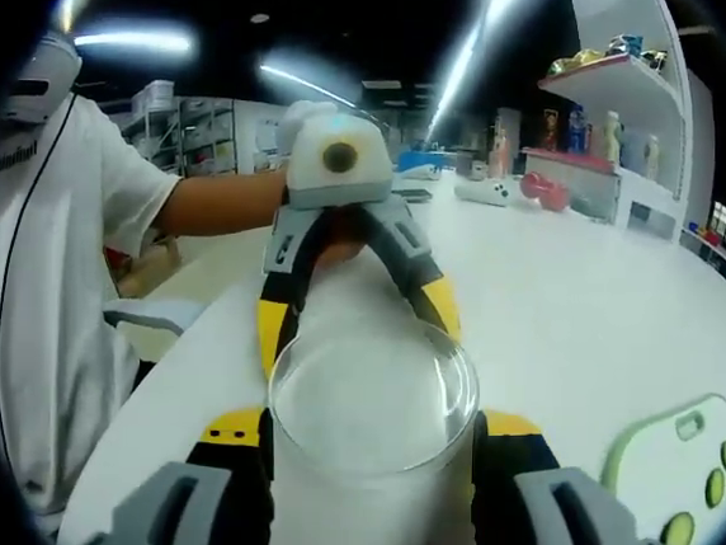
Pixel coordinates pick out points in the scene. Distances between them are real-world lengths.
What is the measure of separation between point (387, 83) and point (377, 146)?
6.379 metres

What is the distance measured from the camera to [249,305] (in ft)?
0.687

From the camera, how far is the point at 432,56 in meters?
3.448

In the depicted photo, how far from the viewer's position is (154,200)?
258mm

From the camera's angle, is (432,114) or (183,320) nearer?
(183,320)

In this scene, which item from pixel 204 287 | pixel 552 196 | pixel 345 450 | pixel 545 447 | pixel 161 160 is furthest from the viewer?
pixel 161 160

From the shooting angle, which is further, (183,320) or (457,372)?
(183,320)

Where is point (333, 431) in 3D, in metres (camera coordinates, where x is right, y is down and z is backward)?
(-0.015, 0.075, -0.110)

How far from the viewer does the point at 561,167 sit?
2.306ft

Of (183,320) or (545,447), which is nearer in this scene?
(545,447)

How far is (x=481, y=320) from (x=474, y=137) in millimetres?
6594

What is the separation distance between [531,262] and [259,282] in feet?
0.965

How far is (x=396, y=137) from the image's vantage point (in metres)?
5.980

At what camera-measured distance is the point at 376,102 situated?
5.669 m

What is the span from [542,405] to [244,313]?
21.7cm

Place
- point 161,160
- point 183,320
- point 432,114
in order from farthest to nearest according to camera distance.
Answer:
point 432,114
point 161,160
point 183,320

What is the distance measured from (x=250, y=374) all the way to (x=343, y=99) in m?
7.068

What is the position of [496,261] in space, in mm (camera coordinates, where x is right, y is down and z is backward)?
(147, -14, -270)

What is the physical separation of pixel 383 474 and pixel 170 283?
2590mm

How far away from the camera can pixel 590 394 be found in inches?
4.08

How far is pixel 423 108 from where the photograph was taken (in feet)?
18.238

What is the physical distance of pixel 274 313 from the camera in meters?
0.150

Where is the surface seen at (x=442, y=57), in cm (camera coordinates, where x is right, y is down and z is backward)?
(132.0, -381.0, -343.6)
